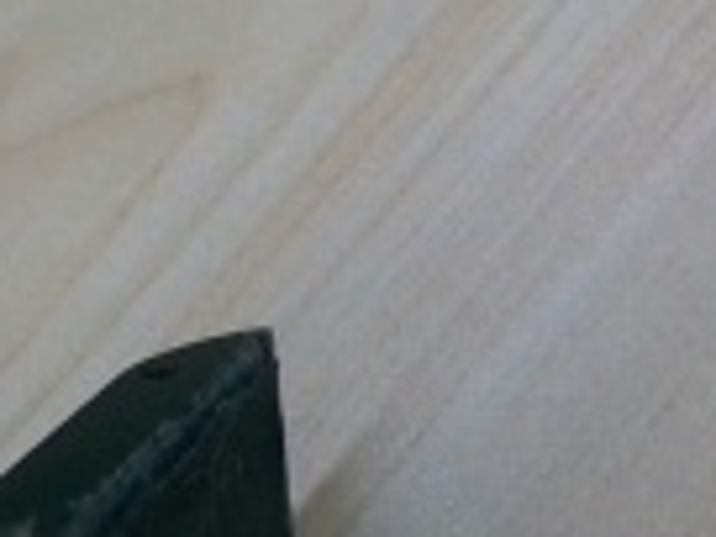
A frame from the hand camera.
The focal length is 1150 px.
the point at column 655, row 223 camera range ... 117 mm.
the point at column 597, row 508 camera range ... 103 mm.
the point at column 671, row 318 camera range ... 111 mm.
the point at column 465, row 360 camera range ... 114 mm.
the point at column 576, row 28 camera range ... 132 mm.
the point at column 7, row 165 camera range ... 137 mm.
